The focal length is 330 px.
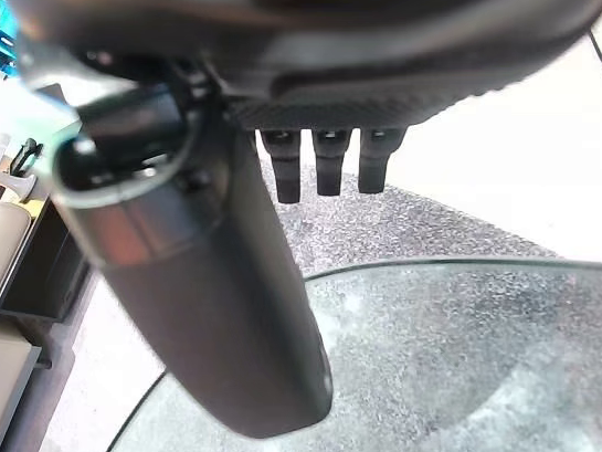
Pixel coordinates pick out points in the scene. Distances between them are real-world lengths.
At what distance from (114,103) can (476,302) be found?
49.5 centimetres

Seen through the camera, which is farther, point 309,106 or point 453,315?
point 453,315

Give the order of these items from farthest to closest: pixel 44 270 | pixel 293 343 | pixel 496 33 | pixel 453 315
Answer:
pixel 44 270
pixel 453 315
pixel 293 343
pixel 496 33

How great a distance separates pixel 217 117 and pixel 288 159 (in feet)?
0.261

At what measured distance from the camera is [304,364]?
0.075m

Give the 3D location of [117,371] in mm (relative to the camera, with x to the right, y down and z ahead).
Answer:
(-464, 368, 842)

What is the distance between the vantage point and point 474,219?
0.495 m

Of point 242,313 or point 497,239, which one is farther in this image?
point 497,239

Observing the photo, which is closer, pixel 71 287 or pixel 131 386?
pixel 131 386

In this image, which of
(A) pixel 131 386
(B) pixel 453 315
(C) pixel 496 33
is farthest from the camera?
(A) pixel 131 386

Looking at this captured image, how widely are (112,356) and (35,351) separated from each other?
337 mm

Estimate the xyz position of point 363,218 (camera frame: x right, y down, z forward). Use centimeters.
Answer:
(11.3, -1.4, 59.5)

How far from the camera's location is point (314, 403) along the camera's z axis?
8.2 cm

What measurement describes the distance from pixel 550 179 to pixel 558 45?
521mm

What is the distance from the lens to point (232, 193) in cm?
5.2

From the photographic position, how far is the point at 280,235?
6.8 centimetres

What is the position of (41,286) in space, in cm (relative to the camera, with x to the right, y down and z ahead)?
(-82.8, 19.3, 105.6)

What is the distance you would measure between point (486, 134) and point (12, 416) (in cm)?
140.0

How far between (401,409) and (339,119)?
0.473 metres

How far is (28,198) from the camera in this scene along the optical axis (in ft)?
3.792

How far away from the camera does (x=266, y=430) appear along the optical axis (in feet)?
0.254

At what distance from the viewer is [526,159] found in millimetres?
497

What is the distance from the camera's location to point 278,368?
0.068m
